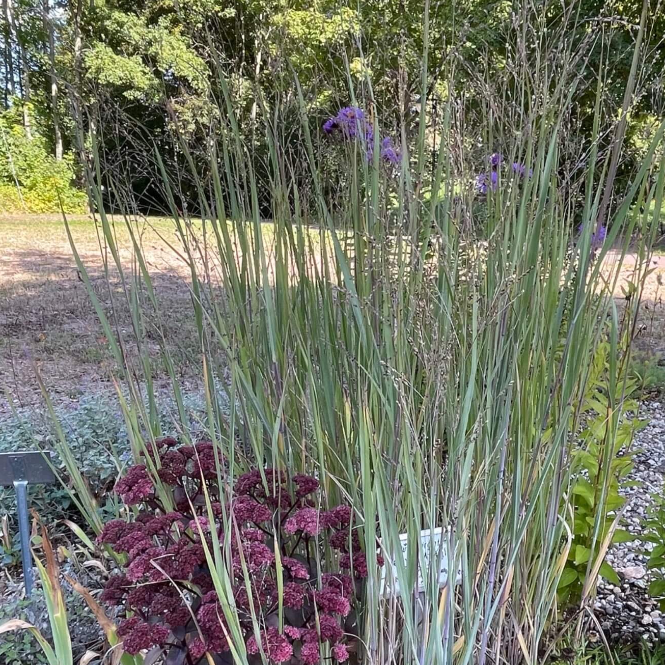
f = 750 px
Please determine whether the ornamental grass clump near (385, 422) is closer to the camera than the metal label stake near (20, 482). (Y/N) Y.
how far away is the metal label stake near (20, 482) from the ornamental grass clump near (385, 422) 82 cm.
The surface at (9, 5) or the surface at (468, 353): which one is nearer the camera? The surface at (468, 353).
What depth would a depth sensor at the camera report for the surface at (535, 569)? 133 cm.
What is the depth value of the surface at (536, 600)? 134 cm.
